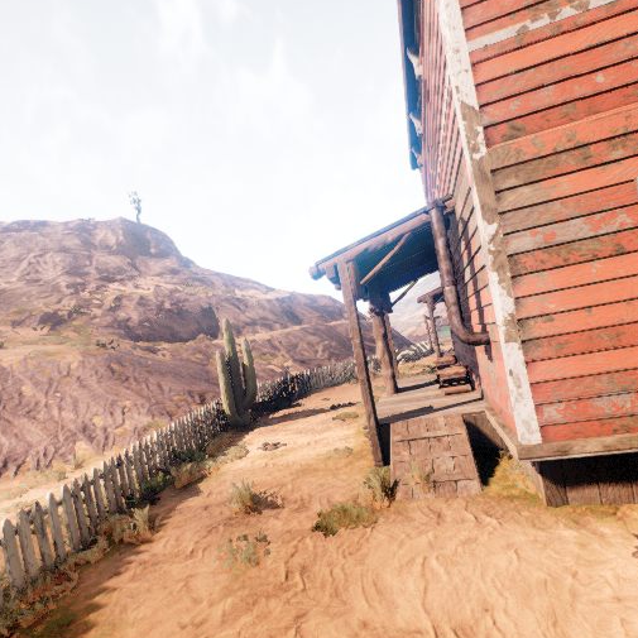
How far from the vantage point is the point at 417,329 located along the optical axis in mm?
61827

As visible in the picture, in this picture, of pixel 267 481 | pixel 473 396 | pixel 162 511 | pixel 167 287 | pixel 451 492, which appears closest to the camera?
pixel 451 492

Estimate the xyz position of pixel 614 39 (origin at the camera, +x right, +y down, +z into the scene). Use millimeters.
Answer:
(2697, -2531, 3928)

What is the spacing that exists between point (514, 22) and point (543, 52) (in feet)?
1.37

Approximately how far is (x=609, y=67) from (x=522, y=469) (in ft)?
14.1

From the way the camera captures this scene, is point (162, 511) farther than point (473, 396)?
No

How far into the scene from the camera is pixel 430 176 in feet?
30.3

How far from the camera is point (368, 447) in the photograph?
748 cm

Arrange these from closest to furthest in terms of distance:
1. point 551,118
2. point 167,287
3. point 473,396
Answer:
point 551,118
point 473,396
point 167,287

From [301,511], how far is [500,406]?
113 inches

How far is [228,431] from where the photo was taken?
12171mm

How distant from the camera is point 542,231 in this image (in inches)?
159

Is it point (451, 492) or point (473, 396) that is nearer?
point (451, 492)

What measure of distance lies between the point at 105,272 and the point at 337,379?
2599 centimetres

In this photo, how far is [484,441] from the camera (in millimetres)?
5930

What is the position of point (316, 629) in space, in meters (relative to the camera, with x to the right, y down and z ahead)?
(-0.02, 2.46, 3.02)

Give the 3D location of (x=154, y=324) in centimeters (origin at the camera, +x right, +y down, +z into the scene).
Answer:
(-1053, 42, 2572)

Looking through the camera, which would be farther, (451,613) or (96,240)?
(96,240)

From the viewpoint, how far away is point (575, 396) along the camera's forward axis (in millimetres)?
3897

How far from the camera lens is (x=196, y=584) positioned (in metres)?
3.81

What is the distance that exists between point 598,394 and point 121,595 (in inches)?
198

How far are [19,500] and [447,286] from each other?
9619mm

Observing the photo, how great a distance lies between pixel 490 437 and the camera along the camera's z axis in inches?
233
